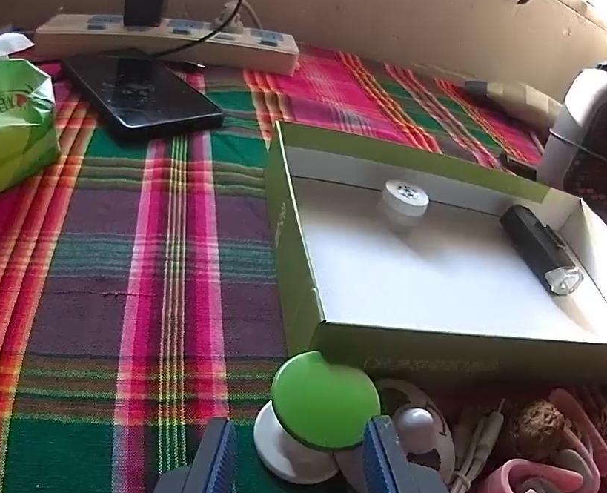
### Seen from the camera, which is farther off, point (4, 482) or point (347, 66)?
point (347, 66)

### Is point (422, 42) nearer the camera than point (563, 150), or is it the reverse?
point (563, 150)

### Taking depth into account, what's the distance between point (422, 42) and point (150, 16)? Report lengths in mm. Just the number.
375

### Is point (568, 242) nearer to the camera than point (150, 16), or the other way round?
point (568, 242)

### Could you estimate how far point (490, 88) is from the camera? Report lengths in mm. Just the number.
540

